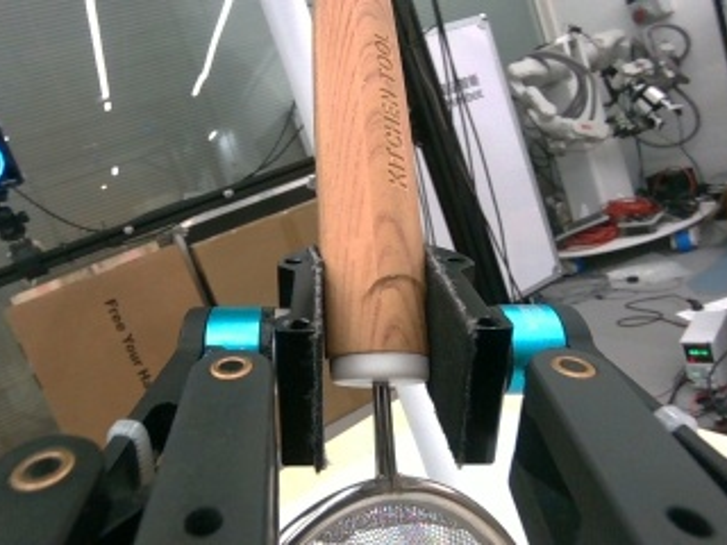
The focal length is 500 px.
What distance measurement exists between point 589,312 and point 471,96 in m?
1.104

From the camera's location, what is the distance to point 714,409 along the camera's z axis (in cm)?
145.6

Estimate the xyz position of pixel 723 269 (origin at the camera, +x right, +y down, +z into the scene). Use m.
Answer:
(1.514, -0.014, 2.214)

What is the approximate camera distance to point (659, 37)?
8.917 ft

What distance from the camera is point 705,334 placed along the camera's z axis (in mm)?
1512

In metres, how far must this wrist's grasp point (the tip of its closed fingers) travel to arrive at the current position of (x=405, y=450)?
0.460

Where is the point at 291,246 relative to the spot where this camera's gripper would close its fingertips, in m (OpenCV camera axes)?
(-0.292, -0.112, 1.879)

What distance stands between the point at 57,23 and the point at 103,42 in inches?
8.99

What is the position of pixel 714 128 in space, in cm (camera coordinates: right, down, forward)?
(179.6, -74.3, 269.1)

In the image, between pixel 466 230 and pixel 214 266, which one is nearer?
pixel 466 230

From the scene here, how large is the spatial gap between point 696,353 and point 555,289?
117.6 centimetres

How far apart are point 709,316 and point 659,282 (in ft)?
2.497

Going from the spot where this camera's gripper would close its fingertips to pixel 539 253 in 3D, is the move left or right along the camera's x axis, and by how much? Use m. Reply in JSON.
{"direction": "right", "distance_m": 0.865}

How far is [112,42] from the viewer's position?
101.27 inches

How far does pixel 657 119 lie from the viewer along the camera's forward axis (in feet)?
8.441

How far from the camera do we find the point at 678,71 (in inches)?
105.57

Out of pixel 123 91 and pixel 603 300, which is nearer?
pixel 603 300

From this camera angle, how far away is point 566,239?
2.825 meters

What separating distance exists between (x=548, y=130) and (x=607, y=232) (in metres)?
0.633

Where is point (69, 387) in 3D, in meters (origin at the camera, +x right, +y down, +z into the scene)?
(-1.044, 0.408, 1.660)

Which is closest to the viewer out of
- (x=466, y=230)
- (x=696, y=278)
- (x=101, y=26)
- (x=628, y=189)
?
(x=466, y=230)

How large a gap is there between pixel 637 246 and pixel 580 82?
0.936 m

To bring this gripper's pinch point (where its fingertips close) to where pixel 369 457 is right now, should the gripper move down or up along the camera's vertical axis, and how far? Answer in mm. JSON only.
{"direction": "down", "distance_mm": 199}

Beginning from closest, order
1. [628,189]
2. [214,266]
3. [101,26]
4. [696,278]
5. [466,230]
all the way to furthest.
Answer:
[466,230]
[214,266]
[696,278]
[101,26]
[628,189]

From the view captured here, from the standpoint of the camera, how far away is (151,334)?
176.9cm

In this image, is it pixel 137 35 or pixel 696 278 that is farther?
pixel 137 35

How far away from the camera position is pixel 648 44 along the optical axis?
2753 millimetres
